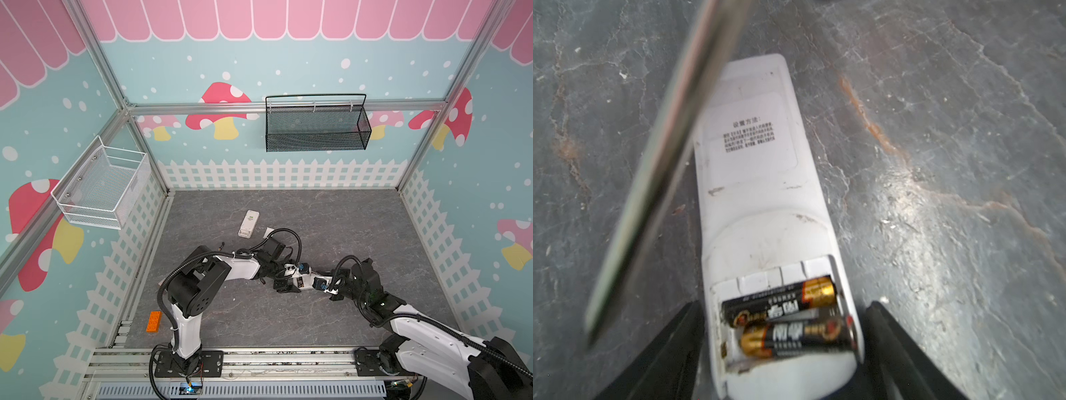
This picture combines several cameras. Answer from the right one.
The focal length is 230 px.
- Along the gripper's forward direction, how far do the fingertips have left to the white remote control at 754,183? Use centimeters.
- Around 3.4 cm
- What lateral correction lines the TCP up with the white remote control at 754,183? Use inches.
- Left 0.4 in
